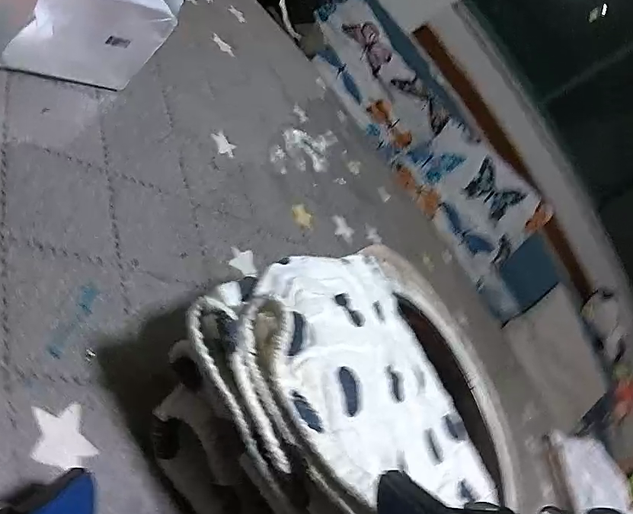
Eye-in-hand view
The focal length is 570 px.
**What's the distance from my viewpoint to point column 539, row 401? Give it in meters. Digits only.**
0.78

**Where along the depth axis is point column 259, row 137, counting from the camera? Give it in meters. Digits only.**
0.41

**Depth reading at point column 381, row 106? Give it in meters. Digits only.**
1.90

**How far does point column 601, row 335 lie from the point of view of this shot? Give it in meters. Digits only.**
2.29

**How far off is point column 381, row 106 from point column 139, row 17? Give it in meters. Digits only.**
1.73

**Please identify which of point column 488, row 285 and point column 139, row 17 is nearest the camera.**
point column 139, row 17

